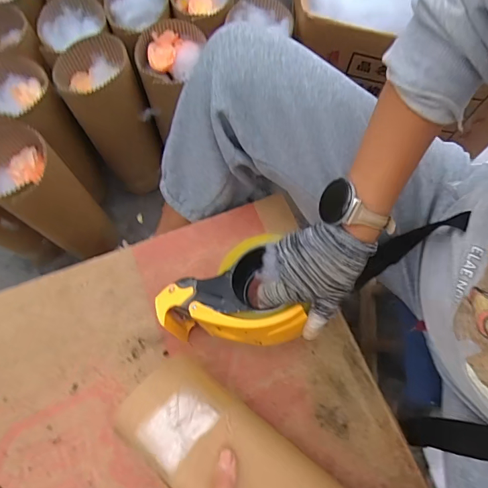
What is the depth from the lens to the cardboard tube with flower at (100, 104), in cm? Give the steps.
Opposite edges: (80, 41), (139, 194)
Physical size parallel to the image plane: about 25.8 cm
Size in pixels = sqrt((139 - 80)^2 + (194 - 41)^2) = 164 px
Focal length: about 390 px
Depth = focal length * physical size / size in pixels = 390 * 25.8 / 164 = 61.4 cm
